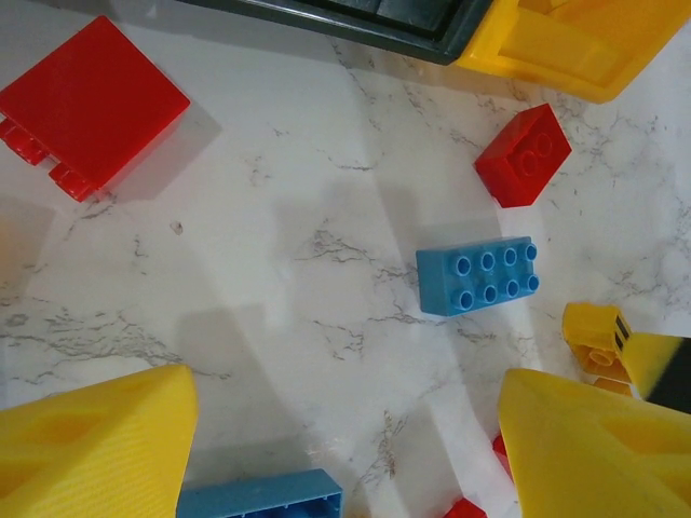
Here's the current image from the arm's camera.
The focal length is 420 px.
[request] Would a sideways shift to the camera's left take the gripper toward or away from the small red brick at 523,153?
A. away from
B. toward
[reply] A.
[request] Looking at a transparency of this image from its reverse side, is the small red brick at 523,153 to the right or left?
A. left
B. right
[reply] A.
